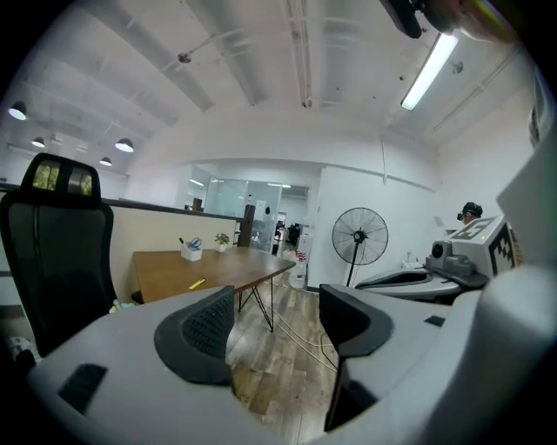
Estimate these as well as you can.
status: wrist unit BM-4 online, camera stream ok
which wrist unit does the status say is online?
The wrist unit online is BM-4.
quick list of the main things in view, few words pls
Office chair, wooden table, plant, fan, ceiling lights
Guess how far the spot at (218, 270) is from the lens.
I'd say 0.66 meters.
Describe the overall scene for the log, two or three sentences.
This is a bright, white-walled workspace with a high ceiling and a wood-look floor, seen through a wide-angle lens with the gripper's jaws in the foreground. Furniture stands on the left and a large fan is near the back wall. Grey and white equipment is on the right, with a person partly visible behind it.
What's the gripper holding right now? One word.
Nothing
